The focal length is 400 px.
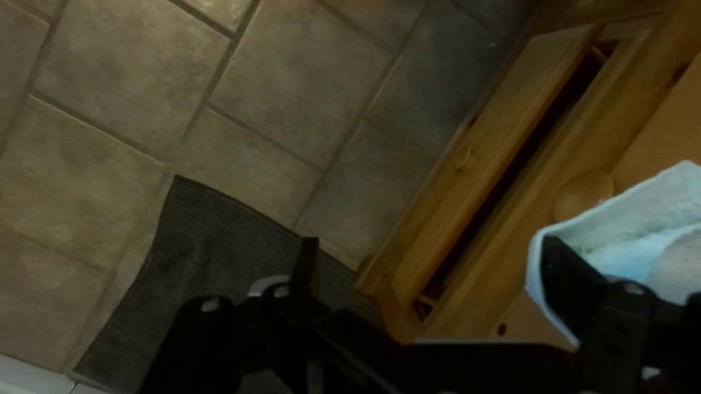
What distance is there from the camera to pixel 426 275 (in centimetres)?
67.5

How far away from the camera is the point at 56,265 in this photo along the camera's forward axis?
36.04 inches

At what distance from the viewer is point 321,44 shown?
85.1cm

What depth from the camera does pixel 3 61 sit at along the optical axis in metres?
0.801

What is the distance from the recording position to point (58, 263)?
91.4cm

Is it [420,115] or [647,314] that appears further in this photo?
[420,115]

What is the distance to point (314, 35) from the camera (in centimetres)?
84.5

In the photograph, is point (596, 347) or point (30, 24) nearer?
point (596, 347)

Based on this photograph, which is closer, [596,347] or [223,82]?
[596,347]

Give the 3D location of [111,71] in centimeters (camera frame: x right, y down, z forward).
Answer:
(-49.3, -26.2, 82.4)

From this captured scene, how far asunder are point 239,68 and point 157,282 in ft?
1.708

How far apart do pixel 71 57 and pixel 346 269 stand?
2.415ft

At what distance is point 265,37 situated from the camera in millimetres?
836

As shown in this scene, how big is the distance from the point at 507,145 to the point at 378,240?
428 mm

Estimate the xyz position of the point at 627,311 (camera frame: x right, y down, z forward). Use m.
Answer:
(0.070, 0.028, 0.102)

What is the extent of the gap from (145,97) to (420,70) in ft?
1.937

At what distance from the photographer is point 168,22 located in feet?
2.660
